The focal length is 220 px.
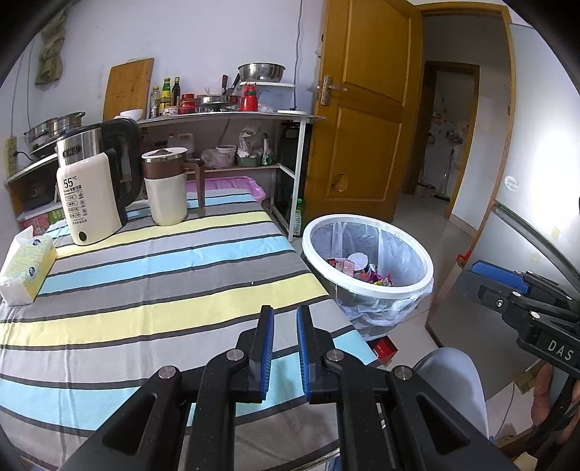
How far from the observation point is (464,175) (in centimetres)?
177.9

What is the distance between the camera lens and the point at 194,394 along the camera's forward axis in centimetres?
6.2

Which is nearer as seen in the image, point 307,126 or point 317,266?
point 317,266

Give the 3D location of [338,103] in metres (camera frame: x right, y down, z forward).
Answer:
(0.288, -0.848, 1.034)

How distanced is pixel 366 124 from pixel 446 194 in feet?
9.058

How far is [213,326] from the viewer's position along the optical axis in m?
0.216

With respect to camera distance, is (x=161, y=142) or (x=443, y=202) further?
(x=443, y=202)

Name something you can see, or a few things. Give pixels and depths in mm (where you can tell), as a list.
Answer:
- tissue box (25, 267)
- cream jug (167, 192): 342 mm
- bin (361, 220): 469 mm
- kettle (90, 195)
- trash (358, 267): 445 mm

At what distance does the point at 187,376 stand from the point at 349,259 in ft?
1.426

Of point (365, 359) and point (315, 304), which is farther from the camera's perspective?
point (315, 304)

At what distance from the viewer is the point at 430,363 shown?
0.868 feet

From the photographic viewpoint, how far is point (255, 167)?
4.099ft

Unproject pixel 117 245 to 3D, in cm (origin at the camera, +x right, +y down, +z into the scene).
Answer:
(-30.0, -1.4, 31.2)

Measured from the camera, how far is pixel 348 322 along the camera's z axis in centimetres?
23.9

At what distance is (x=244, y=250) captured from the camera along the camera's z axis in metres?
0.333

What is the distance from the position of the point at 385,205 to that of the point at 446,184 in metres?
2.401

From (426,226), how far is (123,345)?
7.460 ft

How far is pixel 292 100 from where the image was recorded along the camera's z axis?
123.3cm
